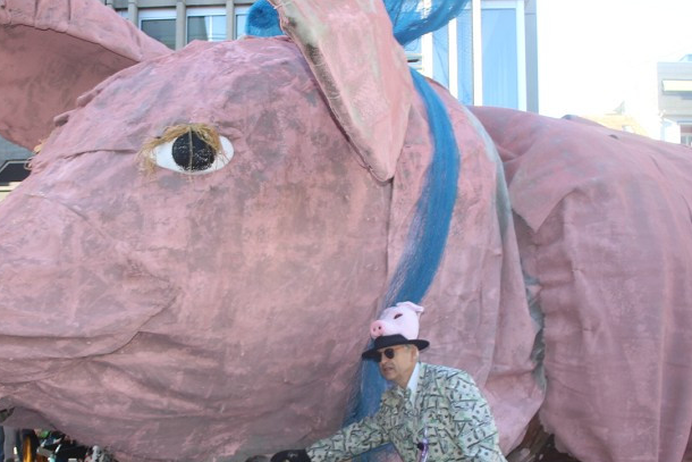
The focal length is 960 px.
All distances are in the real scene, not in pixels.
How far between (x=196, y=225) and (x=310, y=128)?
1.90 ft

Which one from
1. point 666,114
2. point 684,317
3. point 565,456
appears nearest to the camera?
point 684,317

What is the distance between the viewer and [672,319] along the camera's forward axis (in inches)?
154

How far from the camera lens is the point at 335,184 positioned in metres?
3.43

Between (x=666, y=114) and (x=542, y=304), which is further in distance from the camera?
(x=666, y=114)

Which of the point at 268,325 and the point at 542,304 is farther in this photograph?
the point at 542,304

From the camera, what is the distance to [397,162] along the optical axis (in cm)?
356

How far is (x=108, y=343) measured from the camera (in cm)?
302

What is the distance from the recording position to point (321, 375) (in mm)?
3470

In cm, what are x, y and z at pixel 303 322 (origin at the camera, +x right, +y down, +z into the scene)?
(-15, 32, 332)

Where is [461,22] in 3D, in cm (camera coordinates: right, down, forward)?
(168, -308, 1471)

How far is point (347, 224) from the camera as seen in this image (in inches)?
135

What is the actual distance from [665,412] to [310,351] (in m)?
1.53

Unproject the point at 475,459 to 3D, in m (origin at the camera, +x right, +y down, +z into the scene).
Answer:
(0.45, 0.80, 3.41)

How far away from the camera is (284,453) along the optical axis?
3.56m

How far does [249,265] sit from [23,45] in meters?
1.58

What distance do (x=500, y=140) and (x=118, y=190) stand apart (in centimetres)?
199

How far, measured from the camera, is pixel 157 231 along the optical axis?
309cm

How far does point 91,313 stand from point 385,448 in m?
1.34

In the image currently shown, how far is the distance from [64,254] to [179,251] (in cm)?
37

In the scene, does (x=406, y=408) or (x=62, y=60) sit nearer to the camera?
(x=406, y=408)

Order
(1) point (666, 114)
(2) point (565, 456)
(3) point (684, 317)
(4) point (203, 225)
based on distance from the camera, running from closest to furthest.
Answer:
(4) point (203, 225)
(3) point (684, 317)
(2) point (565, 456)
(1) point (666, 114)

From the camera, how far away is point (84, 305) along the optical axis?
9.71 feet
